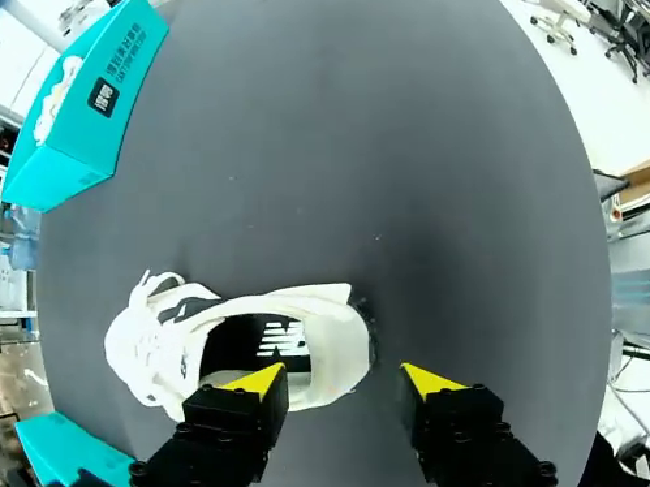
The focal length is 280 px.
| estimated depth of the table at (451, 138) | 25.1 cm. |
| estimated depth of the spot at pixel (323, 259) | 24.9 cm. |
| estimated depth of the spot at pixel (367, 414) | 21.9 cm. |
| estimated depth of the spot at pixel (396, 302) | 23.3 cm. |
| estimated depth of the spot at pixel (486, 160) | 24.2 cm. |
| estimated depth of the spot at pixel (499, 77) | 25.6 cm. |
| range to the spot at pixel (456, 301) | 22.5 cm. |
